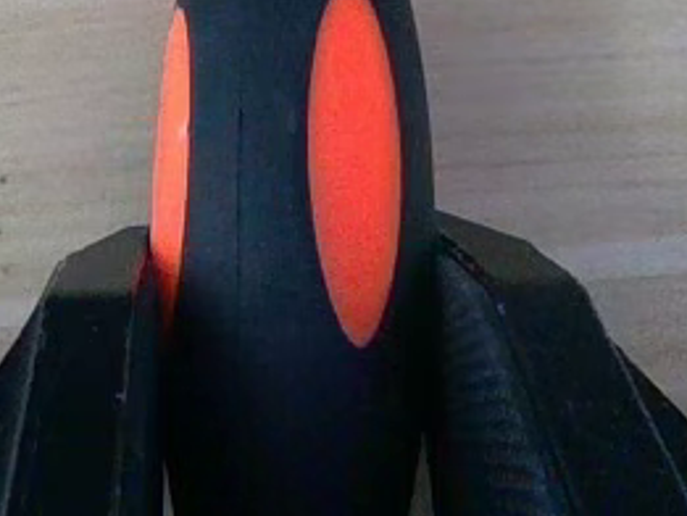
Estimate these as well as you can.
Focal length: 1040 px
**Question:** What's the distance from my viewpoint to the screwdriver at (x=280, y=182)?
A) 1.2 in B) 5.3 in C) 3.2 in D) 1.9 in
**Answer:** C

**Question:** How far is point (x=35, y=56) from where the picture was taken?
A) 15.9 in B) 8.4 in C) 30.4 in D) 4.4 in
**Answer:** D

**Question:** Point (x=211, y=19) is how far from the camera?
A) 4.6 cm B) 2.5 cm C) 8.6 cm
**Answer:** C

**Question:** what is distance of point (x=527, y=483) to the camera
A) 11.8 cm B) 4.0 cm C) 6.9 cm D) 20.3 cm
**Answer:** C

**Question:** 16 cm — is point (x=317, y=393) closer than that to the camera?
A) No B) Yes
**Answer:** B

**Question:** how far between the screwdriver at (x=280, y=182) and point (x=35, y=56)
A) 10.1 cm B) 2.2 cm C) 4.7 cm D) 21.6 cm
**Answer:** C

